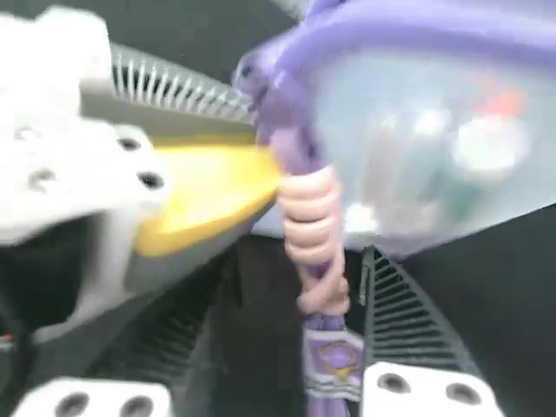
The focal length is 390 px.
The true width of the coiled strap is 1.7 cm.
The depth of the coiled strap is 11.0 cm.
